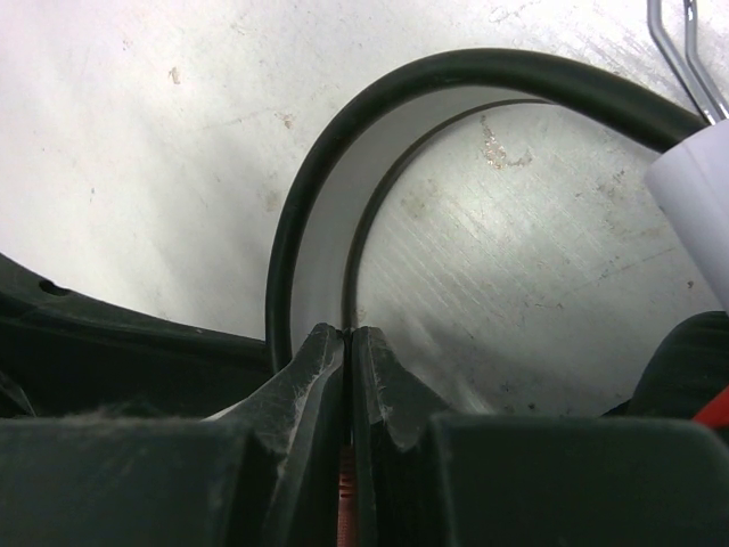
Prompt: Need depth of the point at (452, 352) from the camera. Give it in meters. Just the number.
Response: 0.166

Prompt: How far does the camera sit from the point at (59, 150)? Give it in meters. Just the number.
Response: 0.290

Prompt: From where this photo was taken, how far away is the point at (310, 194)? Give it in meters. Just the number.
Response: 0.146

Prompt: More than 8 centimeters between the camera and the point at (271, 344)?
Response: yes

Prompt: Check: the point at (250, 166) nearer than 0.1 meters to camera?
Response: no

